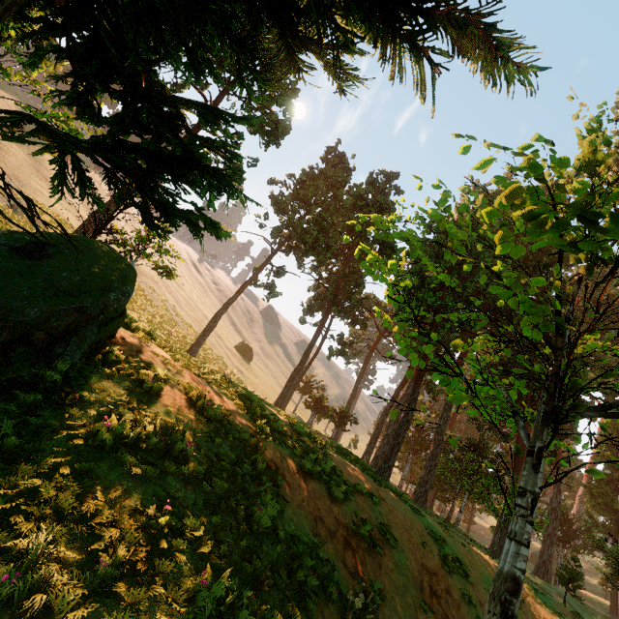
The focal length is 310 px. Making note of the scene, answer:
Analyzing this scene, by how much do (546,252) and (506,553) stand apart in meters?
32.9

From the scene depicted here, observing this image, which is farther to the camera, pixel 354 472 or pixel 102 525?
pixel 354 472

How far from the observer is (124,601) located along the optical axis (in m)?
3.58

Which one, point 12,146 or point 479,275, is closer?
point 479,275

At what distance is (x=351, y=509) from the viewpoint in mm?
10547

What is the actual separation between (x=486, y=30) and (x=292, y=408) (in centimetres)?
5683

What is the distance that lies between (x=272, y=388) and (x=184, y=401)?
169 ft

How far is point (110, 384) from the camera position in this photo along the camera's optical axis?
6777mm

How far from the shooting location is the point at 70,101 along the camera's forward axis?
405 cm

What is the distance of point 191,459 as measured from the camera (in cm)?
614

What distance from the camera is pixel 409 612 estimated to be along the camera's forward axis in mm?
9039

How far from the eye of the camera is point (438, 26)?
2121 mm

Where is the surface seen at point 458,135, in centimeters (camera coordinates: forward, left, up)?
(445, -215, 249)

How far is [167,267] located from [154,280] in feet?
72.8

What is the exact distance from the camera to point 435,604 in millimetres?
10141

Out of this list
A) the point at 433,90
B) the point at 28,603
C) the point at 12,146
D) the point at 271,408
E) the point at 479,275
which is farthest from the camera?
the point at 12,146

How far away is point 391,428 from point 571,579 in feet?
52.8

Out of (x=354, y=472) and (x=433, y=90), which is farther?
(x=354, y=472)

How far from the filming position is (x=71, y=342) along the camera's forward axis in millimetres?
6297

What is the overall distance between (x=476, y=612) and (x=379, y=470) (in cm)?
726

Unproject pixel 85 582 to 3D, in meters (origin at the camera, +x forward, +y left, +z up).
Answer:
(3.53, 2.55, -3.12)

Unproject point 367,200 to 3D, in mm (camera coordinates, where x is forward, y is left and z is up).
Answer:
(34531, -6421, 12140)

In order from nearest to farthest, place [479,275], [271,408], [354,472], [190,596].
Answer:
[190,596]
[354,472]
[271,408]
[479,275]
